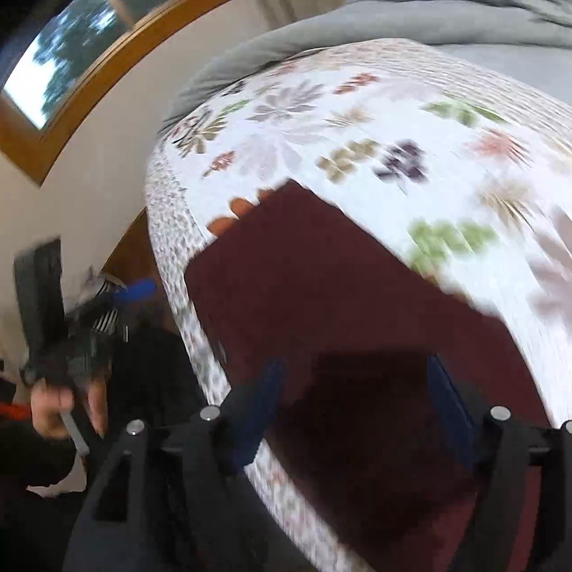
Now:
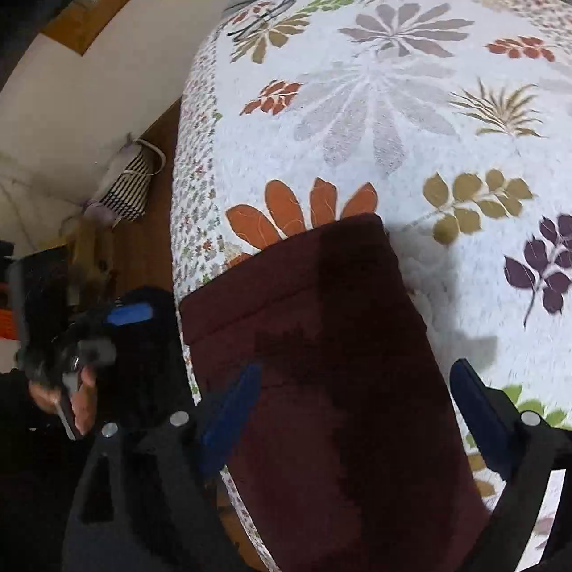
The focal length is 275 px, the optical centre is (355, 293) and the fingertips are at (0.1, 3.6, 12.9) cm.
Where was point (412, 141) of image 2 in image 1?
[304, 151]
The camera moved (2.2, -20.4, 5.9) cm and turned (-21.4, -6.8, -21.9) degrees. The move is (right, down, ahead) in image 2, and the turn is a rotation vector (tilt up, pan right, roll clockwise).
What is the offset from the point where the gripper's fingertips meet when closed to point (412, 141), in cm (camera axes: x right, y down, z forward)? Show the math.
Match in image 1: (304, 151)
Lens distortion: too large to triangulate
Depth by eye ≈ 20.6 cm
Right of the camera ≈ 4.8 cm
Down from the camera ≈ -13.0 cm
Offset = (right, down, depth) − fingertips = (4.8, -13.0, 20.6) − (0.1, 3.6, 12.9) = (4.7, -16.6, 7.7) cm
If I closed now, would that point be between the fingertips? no
